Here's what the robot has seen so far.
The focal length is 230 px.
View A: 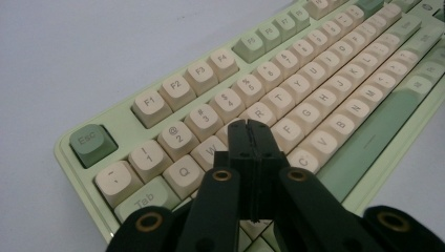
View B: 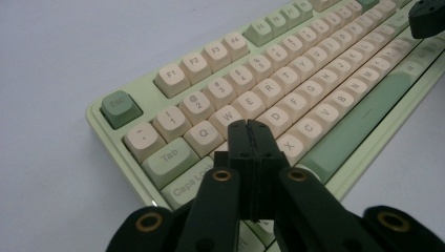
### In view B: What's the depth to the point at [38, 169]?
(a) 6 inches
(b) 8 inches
(a)

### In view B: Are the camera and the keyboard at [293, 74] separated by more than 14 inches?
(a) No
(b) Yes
(a)

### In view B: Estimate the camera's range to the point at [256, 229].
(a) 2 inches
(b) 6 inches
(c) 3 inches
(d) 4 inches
(d)

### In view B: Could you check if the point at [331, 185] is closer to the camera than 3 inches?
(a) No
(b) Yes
(a)

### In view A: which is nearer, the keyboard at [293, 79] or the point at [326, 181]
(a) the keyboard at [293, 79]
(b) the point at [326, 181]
(b)

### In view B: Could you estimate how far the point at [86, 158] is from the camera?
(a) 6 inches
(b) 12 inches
(a)

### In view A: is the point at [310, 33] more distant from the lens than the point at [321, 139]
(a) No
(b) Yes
(b)

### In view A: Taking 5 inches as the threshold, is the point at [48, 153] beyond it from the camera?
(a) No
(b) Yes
(b)

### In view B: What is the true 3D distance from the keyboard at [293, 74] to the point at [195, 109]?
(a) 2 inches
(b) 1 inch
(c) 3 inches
(c)

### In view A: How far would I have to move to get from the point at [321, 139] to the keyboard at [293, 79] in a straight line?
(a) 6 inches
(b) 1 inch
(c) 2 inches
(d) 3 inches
(c)

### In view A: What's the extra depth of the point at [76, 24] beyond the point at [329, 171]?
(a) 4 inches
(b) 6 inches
(a)

